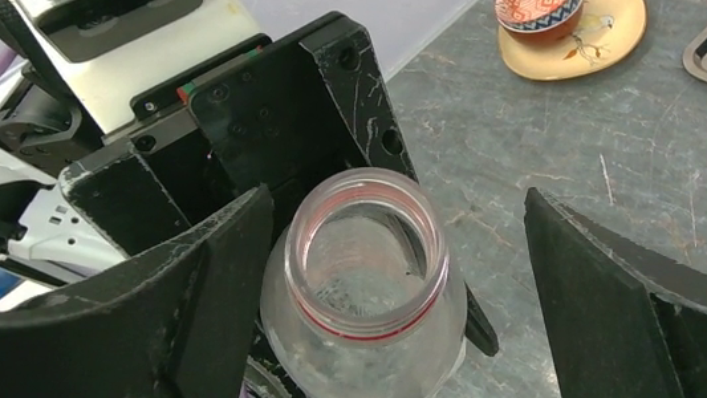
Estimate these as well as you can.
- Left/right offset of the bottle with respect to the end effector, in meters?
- Left by 0.007 m
